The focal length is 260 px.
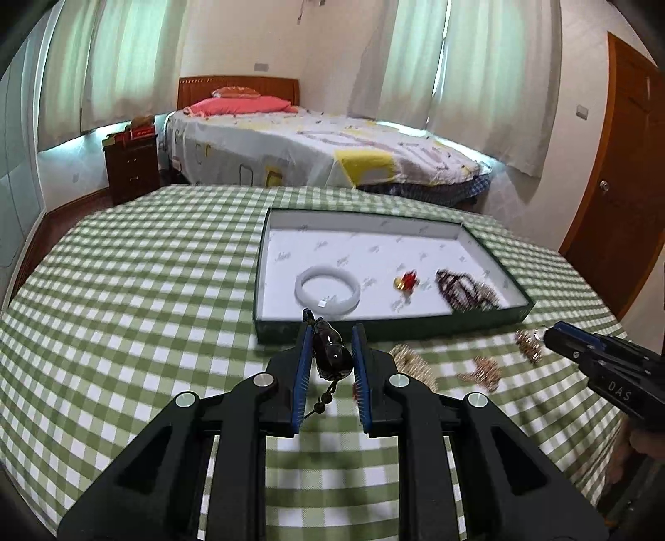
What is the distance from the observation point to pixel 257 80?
2.048 m

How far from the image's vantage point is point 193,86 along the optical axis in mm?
1622

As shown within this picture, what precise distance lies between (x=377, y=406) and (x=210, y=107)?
7.264 feet

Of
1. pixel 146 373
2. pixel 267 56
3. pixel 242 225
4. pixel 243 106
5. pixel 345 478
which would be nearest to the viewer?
pixel 345 478

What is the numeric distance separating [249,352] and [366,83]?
2.330 meters

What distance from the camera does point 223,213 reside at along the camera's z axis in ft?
1.296

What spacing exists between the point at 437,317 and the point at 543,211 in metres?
1.739

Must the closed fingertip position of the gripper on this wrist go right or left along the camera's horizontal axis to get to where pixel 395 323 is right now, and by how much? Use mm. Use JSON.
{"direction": "right", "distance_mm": 55}

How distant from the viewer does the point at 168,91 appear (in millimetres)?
1444

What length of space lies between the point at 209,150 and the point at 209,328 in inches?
43.57

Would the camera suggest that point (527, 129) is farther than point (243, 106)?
No

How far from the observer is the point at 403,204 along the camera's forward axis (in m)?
0.591

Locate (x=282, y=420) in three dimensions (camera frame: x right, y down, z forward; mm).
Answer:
(-14, 42, 60)

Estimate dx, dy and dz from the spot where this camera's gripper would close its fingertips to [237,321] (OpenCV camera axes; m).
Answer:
(-0.091, 0.015, 0.097)

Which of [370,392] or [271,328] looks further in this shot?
[271,328]

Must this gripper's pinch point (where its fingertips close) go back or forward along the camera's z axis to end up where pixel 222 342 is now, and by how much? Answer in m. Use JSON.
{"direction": "forward", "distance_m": 0.075}

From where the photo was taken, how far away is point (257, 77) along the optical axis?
2.019m

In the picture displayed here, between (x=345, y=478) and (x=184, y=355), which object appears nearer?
(x=345, y=478)

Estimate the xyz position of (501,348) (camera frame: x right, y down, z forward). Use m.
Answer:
(0.192, 0.092, 0.236)

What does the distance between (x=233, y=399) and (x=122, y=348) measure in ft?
0.663

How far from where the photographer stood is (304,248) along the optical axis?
1.112 ft

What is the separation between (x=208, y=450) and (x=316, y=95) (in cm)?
297.6

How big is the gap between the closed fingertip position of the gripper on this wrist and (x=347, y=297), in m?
0.145

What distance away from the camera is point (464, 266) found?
36.3 centimetres

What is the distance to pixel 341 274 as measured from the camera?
293mm

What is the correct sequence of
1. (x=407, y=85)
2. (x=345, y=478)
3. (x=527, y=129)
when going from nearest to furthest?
(x=345, y=478), (x=527, y=129), (x=407, y=85)

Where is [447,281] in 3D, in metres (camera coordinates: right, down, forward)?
(0.147, 0.017, 0.308)
